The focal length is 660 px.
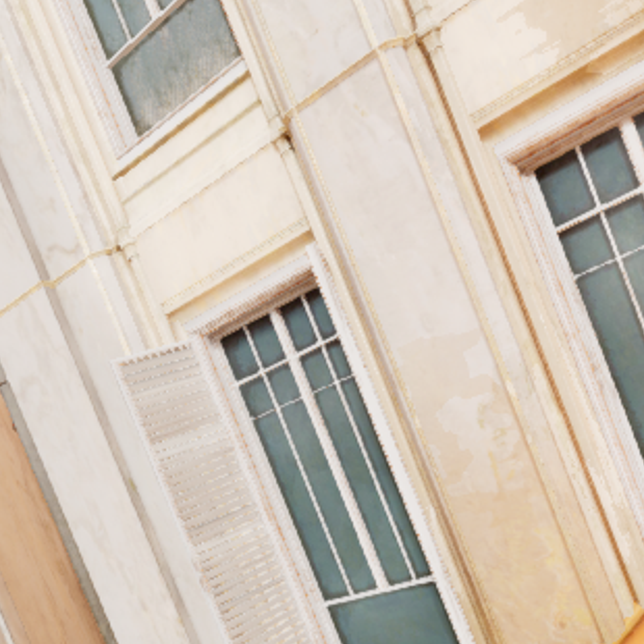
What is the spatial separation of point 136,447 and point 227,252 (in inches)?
56.6

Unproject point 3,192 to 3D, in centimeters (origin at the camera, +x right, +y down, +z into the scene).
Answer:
(-205, -78, 470)

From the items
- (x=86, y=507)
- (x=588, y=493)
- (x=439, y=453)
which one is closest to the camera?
(x=588, y=493)

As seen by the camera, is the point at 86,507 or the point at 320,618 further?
the point at 86,507

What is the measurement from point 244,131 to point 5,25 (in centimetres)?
180

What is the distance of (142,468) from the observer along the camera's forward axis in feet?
14.5

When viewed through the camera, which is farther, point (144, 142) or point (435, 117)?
point (144, 142)

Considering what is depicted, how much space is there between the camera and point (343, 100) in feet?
11.7

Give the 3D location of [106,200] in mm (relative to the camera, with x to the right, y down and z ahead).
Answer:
(-1360, -723, 4595)

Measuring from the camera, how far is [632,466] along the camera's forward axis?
128 inches

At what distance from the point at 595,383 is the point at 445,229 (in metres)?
1.07

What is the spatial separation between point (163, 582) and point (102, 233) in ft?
7.57

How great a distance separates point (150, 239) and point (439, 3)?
2.16 metres

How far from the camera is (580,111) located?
3.24m

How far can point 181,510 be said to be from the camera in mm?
4071

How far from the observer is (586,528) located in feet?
9.97

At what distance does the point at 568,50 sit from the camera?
317 centimetres

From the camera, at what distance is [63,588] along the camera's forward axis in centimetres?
1329

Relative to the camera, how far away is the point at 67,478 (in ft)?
15.2

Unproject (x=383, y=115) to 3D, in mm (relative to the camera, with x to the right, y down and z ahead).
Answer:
(312, -961, 3459)

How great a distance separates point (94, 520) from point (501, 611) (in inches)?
112

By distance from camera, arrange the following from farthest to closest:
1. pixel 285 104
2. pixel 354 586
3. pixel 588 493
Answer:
pixel 354 586 → pixel 285 104 → pixel 588 493

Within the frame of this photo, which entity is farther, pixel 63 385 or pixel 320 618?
pixel 63 385
